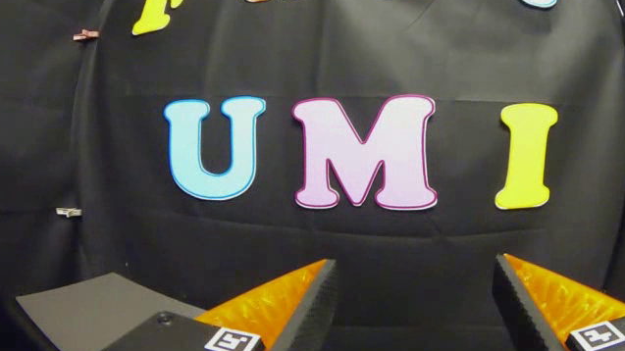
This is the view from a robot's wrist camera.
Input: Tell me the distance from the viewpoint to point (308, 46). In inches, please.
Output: 31.7 inches
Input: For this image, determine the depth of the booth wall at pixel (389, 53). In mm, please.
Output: 754 millimetres
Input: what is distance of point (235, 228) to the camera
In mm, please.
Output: 888 millimetres
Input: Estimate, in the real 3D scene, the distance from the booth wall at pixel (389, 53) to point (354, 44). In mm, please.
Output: 96 millimetres
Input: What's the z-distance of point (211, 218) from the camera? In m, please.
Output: 0.907 metres
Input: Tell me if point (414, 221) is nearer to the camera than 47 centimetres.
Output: no
